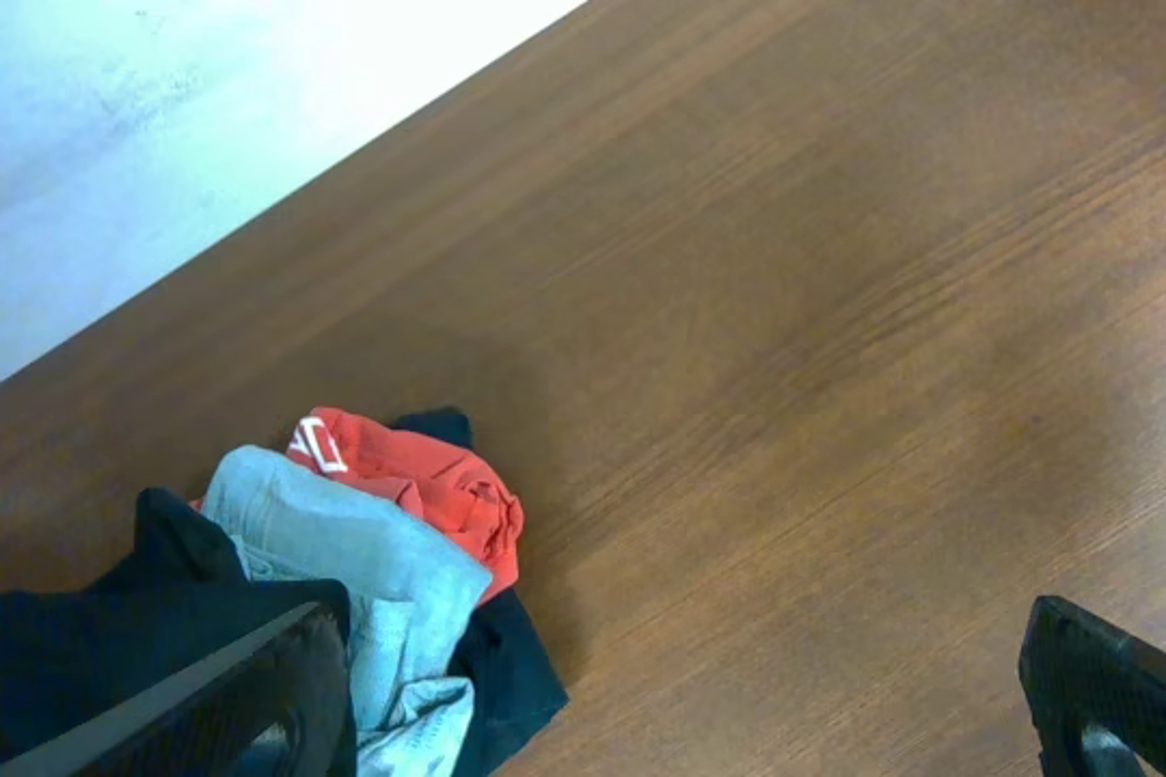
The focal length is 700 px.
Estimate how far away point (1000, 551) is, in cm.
40.8
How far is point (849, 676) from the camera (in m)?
0.403
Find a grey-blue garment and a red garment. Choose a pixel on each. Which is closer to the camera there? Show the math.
Grey-blue garment: pixel (314, 529), depth ≈ 35.6 cm
Red garment: pixel (400, 465), depth ≈ 43.7 cm
Comparison: 35.6 < 43.7
Answer: grey-blue garment
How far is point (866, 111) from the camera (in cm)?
52.3
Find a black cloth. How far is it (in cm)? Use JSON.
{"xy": [502, 657], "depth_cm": 39.2}
